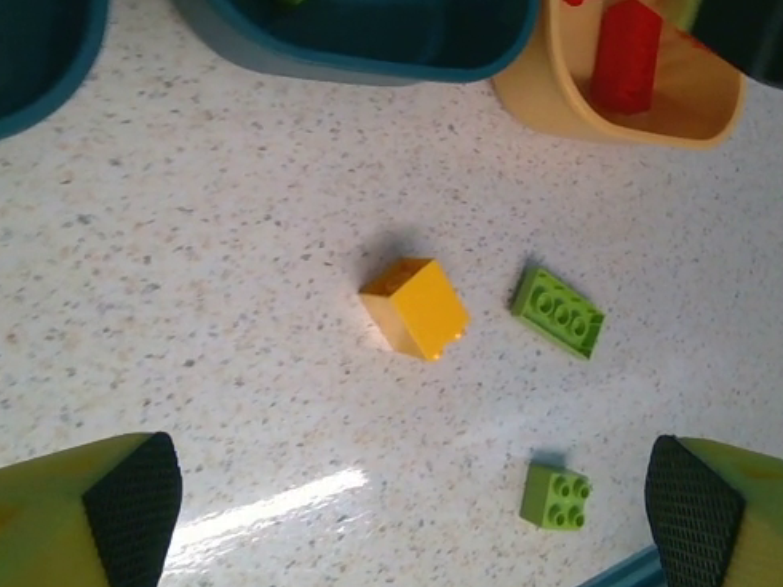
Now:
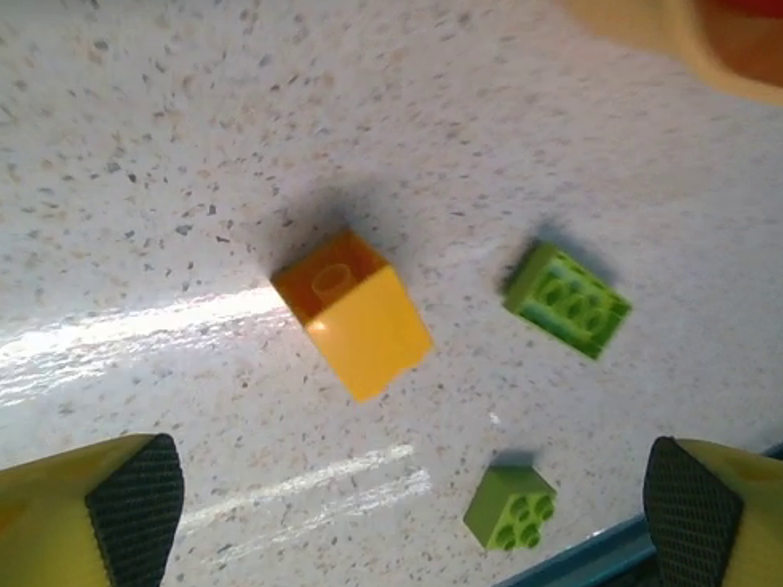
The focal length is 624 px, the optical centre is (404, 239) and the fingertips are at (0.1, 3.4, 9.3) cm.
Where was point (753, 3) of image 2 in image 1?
[624, 105]
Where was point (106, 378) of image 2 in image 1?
[262, 360]
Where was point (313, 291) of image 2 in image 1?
[387, 288]
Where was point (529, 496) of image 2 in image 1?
[567, 476]
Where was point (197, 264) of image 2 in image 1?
[314, 280]
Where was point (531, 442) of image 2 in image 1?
[559, 443]
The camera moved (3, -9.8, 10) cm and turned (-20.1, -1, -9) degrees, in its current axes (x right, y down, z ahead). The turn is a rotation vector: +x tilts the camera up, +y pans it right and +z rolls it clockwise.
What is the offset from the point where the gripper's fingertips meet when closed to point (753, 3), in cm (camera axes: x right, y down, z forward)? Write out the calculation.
Same point in image 1: (624, 105)
Lens distortion: small
Without the rotation = (624, 105) rotated by (20.1, 1, 9) degrees = (709, -109)
Disparity in y = -109 − 3 = -112 px
Pixels from centre = -109 − 239 = -348 px
Depth = (focal length × move down − pixels from centre × move ahead) / disparity = (624 × (-9.8) − (-348) × 10) / (-112) = (-6115.2 − (-3480)) / (-112) = -2635.2 / (-112) = 23.5 cm
Right of the camera ≈ 13.3 cm
Down from the camera ≈ -9.0 cm
From the fingertips = (right, down, depth) − fingertips = (13.3, -9.0, 23.5) − (0.1, 3.4, 9.3) = (13.2, -12.4, 14.2) cm
Between the fingers? no
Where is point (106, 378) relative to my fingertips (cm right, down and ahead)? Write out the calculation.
Same point in image 1: (262, 360)
Lens distortion: small
Without the rotation = (262, 360) rotated by (20.1, 1, 9) degrees = (274, 117)
Disparity in y = 117 − 378 = -261 px
Pixels from centre = 117 − 239 = -122 px
Depth = (focal length × move down − pixels from centre × move ahead) / disparity = (624 × (-9.8) − (-122) × 10) / (-261) = (-6115.2 − (-1220)) / (-261) = -4895.2 / (-261) = 18.8 cm
Right of the camera = (x − centre x) × depth / focal length = (106 − 404) × 18.8 / 624 = -9.0 cm
Down from the camera = (y − centre y) × depth / focal length = (378 − 239) × 18.8 / 624 = 4.2 cm
From the fingertips = (right, down, depth) − fingertips = (-9.0, 4.2, 18.8) − (0.1, 3.4, 9.3) = (-9.1, 0.8, 9.5) cm
Between the fingers? no
